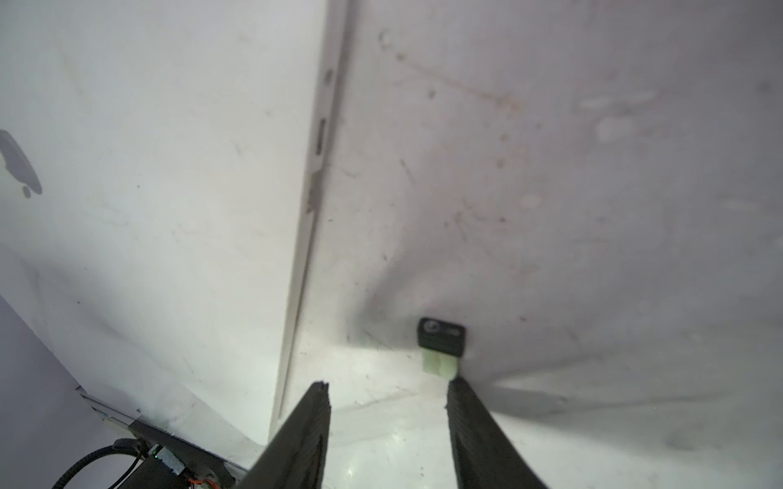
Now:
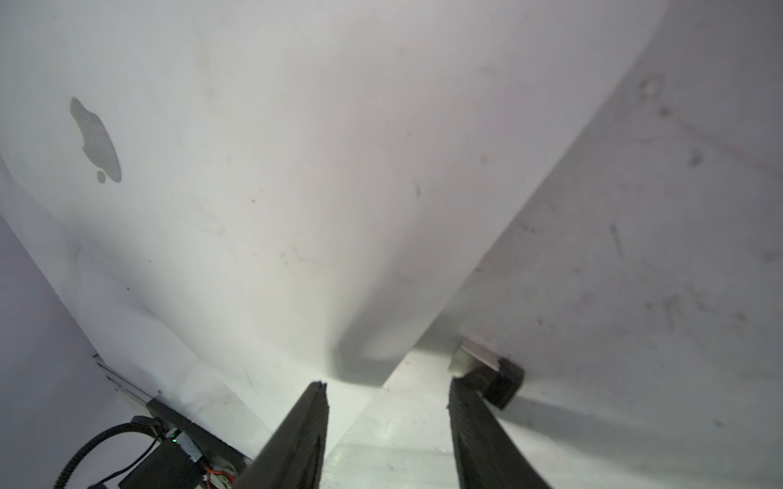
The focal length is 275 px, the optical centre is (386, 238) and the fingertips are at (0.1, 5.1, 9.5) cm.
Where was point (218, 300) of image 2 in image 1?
[146, 294]
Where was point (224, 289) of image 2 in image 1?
[146, 281]
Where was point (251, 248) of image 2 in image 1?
[152, 233]
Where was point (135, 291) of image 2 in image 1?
[85, 304]
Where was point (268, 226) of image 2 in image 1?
[157, 208]
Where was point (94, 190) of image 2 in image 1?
[24, 206]
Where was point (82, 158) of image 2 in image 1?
[8, 177]
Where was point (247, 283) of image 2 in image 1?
[160, 269]
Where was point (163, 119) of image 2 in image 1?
[54, 124]
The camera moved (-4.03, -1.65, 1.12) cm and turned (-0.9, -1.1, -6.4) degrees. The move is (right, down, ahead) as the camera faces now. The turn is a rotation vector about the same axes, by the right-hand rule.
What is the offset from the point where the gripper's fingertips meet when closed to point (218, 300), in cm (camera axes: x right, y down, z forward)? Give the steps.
Same point in image 1: (146, 294)
Lens distortion: small
Without the rotation = (146, 294) rotated by (0.9, 1.1, 6.4) degrees = (151, 262)
Shift in x = 151 - 218 = -67 px
Pixels from centre = 151 - 386 = -235 px
Depth = (focal length * move right - pixels from centre * move ahead) / shift = (275 * (-4.03) - (-235) * 1.12) / (-67) = (-1108.25 - (-263.2)) / (-67) = -845.05 / (-67) = 12.6 cm
Right of the camera = (x - centre x) * depth / focal length = (218 - 386) * 12.6 / 275 = -7.7 cm
Down from the camera = (y - centre y) * depth / focal length = (300 - 238) * 12.6 / 275 = 2.8 cm
Offset = (right, down, depth) - fingertips = (-7.7, 2.8, 12.6) - (0.1, 5.1, 9.5) = (-7.8, -2.3, 3.1) cm
Is that point where the fingertips would close? no
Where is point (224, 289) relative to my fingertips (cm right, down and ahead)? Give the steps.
Same point in image 1: (146, 281)
Lens distortion: small
Without the rotation = (146, 281) rotated by (0.9, 1.1, 6.4) degrees = (153, 250)
Shift in x = 153 - 224 = -71 px
Pixels from centre = 153 - 386 = -233 px
Depth = (focal length * move right - pixels from centre * move ahead) / shift = (275 * (-4.03) - (-233) * 1.12) / (-71) = (-1108.25 - (-260.96)) / (-71) = -847.29 / (-71) = 11.9 cm
Right of the camera = (x - centre x) * depth / focal length = (224 - 386) * 11.9 / 275 = -7.0 cm
Down from the camera = (y - centre y) * depth / focal length = (289 - 238) * 11.9 / 275 = 2.2 cm
Offset = (right, down, depth) - fingertips = (-7.0, 2.2, 11.9) - (0.1, 5.1, 9.5) = (-7.1, -2.9, 2.4) cm
Is that point where the fingertips would close? no
